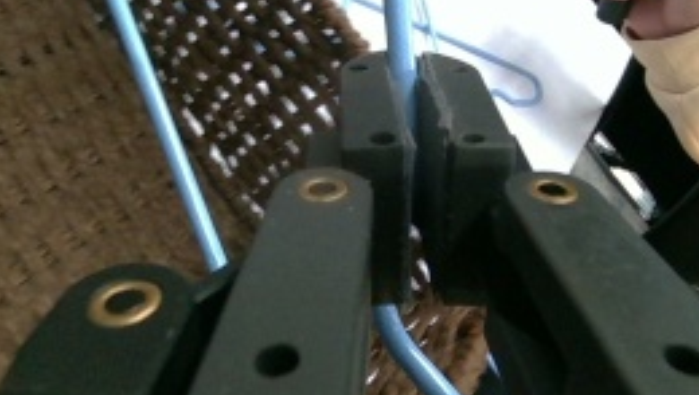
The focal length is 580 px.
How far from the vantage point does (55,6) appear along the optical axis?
0.266m

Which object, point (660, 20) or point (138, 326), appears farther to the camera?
point (660, 20)

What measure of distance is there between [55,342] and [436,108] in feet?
0.210

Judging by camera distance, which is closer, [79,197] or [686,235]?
[79,197]

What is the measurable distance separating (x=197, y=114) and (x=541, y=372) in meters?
0.228

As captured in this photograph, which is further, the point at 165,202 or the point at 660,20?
the point at 660,20

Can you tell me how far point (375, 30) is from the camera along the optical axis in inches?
15.88

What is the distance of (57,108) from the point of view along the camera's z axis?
9.85 inches

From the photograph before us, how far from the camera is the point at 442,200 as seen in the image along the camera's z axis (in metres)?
0.090

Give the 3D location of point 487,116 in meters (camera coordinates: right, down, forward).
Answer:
(0.022, -0.013, 0.093)

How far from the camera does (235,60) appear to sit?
0.238 meters

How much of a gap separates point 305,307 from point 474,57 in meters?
0.436

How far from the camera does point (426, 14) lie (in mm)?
446

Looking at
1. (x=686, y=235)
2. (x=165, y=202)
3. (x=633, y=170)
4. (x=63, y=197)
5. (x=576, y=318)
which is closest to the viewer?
(x=576, y=318)

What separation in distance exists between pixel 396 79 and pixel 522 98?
40.4 centimetres

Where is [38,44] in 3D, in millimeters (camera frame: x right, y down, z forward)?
(-137, -68, 256)

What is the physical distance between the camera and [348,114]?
0.321 ft

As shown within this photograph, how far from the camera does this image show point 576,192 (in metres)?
0.078

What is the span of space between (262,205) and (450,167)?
0.657 ft

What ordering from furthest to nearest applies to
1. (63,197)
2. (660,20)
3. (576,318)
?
1. (660,20)
2. (63,197)
3. (576,318)

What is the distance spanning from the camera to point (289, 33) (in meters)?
0.213

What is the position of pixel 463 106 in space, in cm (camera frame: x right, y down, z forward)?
(1.9, -1.5, 9.6)

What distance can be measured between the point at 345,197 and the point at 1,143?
0.207m
